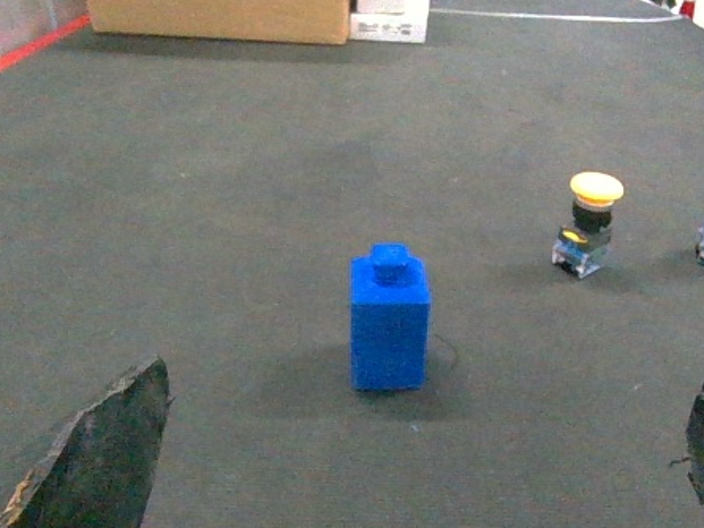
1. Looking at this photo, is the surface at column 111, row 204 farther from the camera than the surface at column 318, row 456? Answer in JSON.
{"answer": true}
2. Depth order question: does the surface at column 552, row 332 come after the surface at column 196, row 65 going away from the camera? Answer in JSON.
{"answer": false}
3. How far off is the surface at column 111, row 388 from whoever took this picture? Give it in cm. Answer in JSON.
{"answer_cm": 9.0}
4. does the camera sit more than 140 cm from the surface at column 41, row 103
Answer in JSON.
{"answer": false}
